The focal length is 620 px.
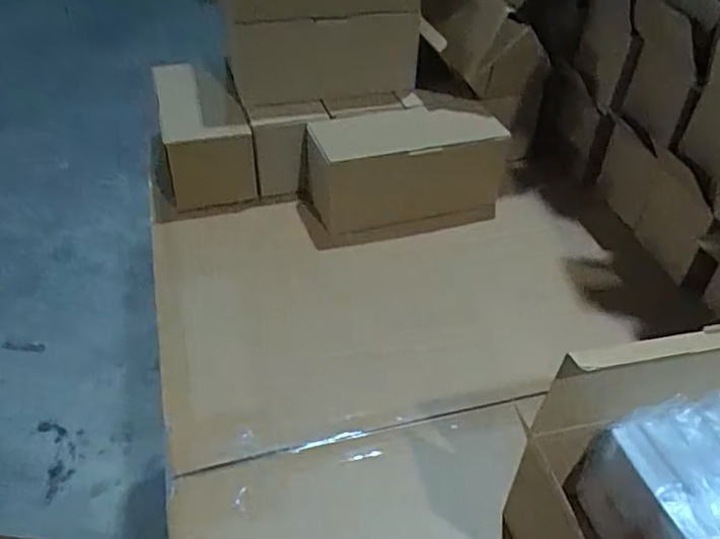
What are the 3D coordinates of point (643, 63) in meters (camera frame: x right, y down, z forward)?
(0.312, -0.227, 0.684)

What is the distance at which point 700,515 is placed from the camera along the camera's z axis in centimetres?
35.6

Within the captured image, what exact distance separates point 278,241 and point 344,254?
78 mm

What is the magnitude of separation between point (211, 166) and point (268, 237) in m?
0.10

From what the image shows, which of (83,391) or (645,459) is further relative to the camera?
(83,391)

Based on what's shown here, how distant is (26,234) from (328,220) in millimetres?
1368

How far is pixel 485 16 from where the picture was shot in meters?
0.69

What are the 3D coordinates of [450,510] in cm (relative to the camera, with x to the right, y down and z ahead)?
(6.7, 17.9, 46.1)

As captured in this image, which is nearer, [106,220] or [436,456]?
[436,456]

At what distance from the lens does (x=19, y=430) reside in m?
1.33

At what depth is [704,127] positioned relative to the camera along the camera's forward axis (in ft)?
1.96

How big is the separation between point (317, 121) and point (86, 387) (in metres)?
1.02

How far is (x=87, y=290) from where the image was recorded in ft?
5.29

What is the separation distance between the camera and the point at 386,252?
2.214 feet

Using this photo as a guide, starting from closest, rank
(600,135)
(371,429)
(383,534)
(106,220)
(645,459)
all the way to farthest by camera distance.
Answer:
(645,459), (383,534), (371,429), (600,135), (106,220)

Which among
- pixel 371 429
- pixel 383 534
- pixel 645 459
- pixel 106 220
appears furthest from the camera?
pixel 106 220

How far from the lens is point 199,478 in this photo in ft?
1.56

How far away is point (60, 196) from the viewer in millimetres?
1815

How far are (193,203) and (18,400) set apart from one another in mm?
949

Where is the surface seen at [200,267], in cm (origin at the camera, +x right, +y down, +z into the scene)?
(-16.7, -0.2, 65.0)

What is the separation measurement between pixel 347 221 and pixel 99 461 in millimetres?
892

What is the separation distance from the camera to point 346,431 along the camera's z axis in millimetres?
508
